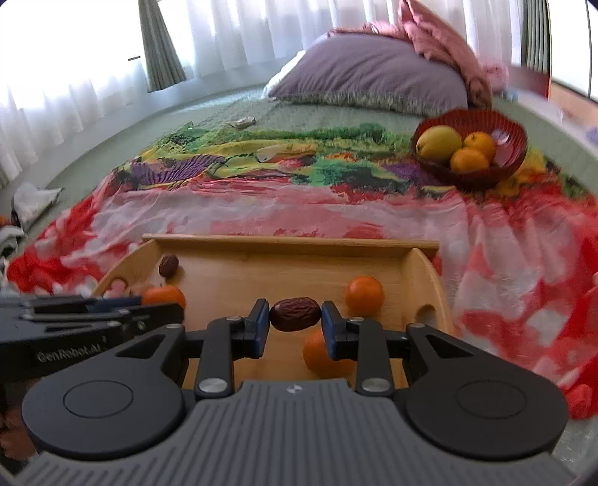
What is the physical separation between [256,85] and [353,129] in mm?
1107

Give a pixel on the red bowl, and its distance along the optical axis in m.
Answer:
(485, 176), 0.329 m

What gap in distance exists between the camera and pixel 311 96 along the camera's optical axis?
83.0 cm

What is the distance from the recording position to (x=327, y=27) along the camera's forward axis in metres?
1.159

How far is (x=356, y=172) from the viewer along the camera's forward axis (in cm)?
43.7

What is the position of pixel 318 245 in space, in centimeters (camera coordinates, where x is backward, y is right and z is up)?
(-28.9, 2.5, -0.7)

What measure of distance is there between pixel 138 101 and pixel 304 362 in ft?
5.737

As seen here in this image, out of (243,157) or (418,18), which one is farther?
(418,18)

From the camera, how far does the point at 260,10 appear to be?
1143mm

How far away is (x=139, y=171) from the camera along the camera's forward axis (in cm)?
55.0

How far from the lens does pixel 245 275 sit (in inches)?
11.53

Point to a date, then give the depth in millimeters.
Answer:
(295, 319), 135 millimeters

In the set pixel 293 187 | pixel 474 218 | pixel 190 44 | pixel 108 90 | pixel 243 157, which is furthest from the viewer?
pixel 190 44

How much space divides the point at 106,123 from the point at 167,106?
534 millimetres

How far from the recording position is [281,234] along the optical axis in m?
0.350

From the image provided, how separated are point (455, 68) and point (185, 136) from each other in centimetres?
88.7

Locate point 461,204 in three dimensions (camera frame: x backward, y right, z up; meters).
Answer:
(-0.311, 0.213, 0.044)

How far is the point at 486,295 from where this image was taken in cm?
21.8

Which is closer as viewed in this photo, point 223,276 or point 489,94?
point 223,276
